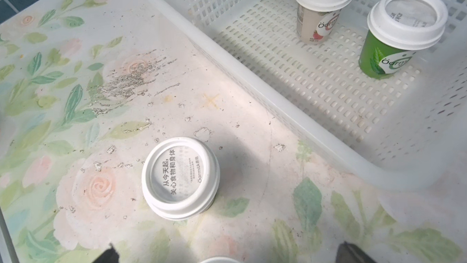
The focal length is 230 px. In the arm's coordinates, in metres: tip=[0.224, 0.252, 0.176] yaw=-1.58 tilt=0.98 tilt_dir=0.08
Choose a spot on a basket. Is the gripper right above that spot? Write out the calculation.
Basket: at (426, 166)
Spot straight below the gripper: (240, 259)
Offset right in the picture ≈ 0.131 m
Offset up in the picture ≈ 0.052 m
Picture right, in the arm's axes = (cos(yaw), sin(yaw)) = (cos(-1.58), sin(-1.58)) = (-0.009, -1.000)
Picture up, in the arm's axes = (-sin(yaw), cos(yaw)) = (1.000, -0.009)
Move = offset right × picture right + offset up × picture up = 0.131 × (-0.009, -1.000) + 0.052 × (1.000, -0.009) = (0.051, -0.131) m
Target = tip + move = (0.224, 0.252) + (0.051, -0.131) = (0.275, 0.121) m
Distance to move = √(0.051² + (-0.131)²) = 0.141 m
Lined up (within 0.02 m)? 0.141 ≥ 0.02, so no
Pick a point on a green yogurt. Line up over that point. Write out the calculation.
Green yogurt: at (390, 52)
Spot straight below the gripper: (240, 259)
Offset right in the picture ≈ 0.171 m
Offset up in the picture ≈ 0.190 m
Picture right, in the arm's axes = (cos(yaw), sin(yaw)) = (cos(-1.58), sin(-1.58)) = (-0.009, -1.000)
Picture up, in the arm's axes = (-sin(yaw), cos(yaw)) = (1.000, -0.009)
Move = offset right × picture right + offset up × picture up = 0.171 × (-0.009, -1.000) + 0.190 × (1.000, -0.009) = (0.188, -0.173) m
Target = tip + move = (0.224, 0.252) + (0.188, -0.173) = (0.412, 0.079) m
Distance to move = √(0.188² + (-0.173)²) = 0.255 m
Lined up before the move (within 0.02 m)? 0.255 ≥ 0.02, so no
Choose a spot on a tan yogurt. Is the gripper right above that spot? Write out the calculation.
Tan yogurt: at (318, 16)
Spot straight below the gripper: (240, 259)
Offset right in the picture ≈ 0.103 m
Offset up in the picture ≈ 0.246 m
Picture right, in the arm's axes = (cos(yaw), sin(yaw)) = (cos(-1.58), sin(-1.58)) = (-0.009, -1.000)
Picture up, in the arm's axes = (-sin(yaw), cos(yaw)) = (1.000, -0.009)
Move = offset right × picture right + offset up × picture up = 0.103 × (-0.009, -1.000) + 0.246 × (1.000, -0.009) = (0.245, -0.105) m
Target = tip + move = (0.224, 0.252) + (0.245, -0.105) = (0.469, 0.147) m
Distance to move = √(0.245² + (-0.105)²) = 0.267 m
Lined up (within 0.02 m)? 0.267 ≥ 0.02, so no
